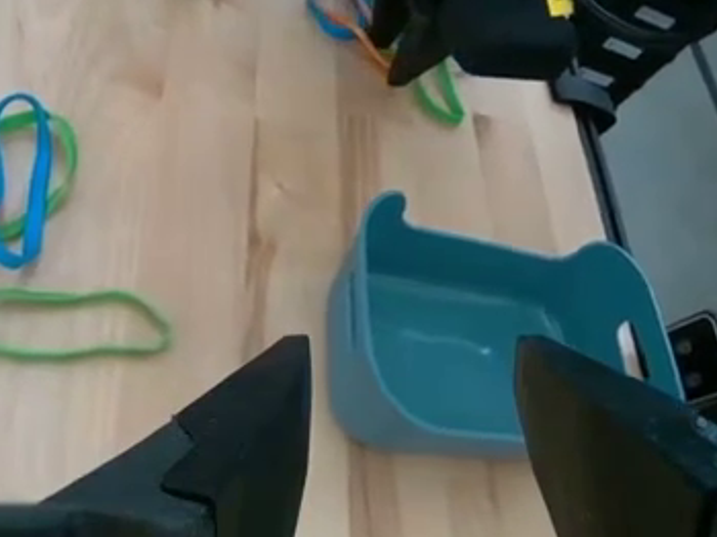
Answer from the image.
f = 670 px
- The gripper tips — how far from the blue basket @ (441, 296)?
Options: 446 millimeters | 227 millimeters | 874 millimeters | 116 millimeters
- 227 millimeters
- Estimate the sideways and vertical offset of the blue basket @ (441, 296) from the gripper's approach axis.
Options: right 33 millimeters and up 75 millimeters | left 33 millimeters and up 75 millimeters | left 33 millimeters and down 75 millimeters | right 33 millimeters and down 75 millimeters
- right 33 millimeters and down 75 millimeters
